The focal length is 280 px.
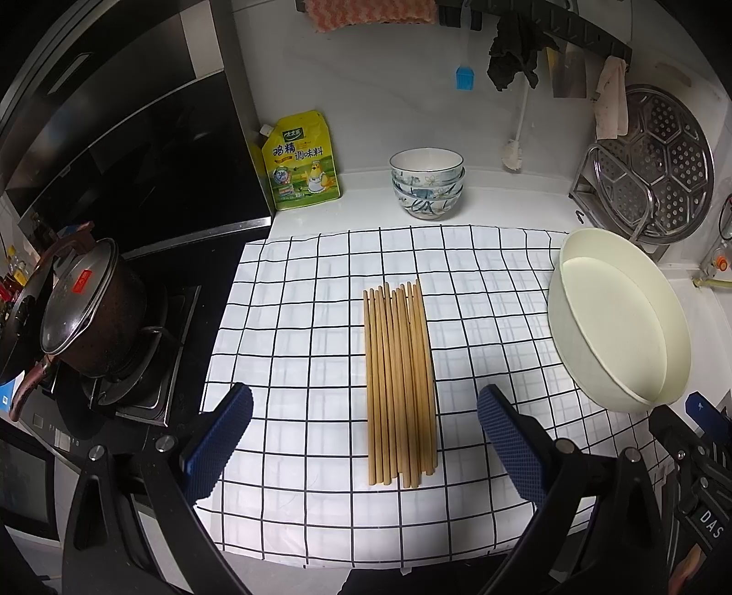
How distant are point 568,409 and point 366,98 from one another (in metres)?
0.551

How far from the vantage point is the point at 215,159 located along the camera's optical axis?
36.7 cm

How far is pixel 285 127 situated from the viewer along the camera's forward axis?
1.338ft

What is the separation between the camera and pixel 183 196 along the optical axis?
412 mm

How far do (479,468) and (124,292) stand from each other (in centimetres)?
48.7

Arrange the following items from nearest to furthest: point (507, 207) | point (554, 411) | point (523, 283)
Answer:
point (554, 411) < point (523, 283) < point (507, 207)

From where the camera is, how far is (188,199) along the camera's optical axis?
42.2 cm

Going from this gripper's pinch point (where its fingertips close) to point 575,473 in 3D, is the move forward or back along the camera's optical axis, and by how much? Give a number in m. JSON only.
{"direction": "back", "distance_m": 0.081}

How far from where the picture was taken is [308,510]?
0.739 feet

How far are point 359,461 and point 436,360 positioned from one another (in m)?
0.143

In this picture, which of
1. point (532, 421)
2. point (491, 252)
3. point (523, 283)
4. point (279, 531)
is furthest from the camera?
point (491, 252)

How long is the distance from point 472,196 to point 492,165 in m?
0.088

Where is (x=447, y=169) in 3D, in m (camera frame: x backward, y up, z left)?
(-0.356, 0.197, -0.117)

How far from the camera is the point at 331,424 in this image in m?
0.280

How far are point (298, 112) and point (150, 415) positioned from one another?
1.741 ft

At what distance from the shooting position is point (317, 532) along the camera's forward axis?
0.690 ft

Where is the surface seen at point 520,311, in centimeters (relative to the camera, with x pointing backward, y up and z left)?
(-34.4, -0.6, -21.3)

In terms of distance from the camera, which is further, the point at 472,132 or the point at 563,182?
the point at 563,182

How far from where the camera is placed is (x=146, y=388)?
300 millimetres

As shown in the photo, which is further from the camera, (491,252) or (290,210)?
(290,210)

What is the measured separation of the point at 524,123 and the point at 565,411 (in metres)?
0.506

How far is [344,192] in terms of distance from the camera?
1.707 ft

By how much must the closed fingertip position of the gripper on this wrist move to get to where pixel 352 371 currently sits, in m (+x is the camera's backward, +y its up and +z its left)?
(-0.184, -0.039, 0.015)

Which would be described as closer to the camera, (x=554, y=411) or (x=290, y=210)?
(x=554, y=411)

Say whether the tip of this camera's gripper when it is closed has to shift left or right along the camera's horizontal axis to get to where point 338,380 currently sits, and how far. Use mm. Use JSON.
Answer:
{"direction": "left", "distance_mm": 31}

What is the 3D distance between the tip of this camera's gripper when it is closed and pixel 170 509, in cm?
10.2

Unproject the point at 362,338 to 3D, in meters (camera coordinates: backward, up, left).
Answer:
(-0.339, -0.039, 0.004)
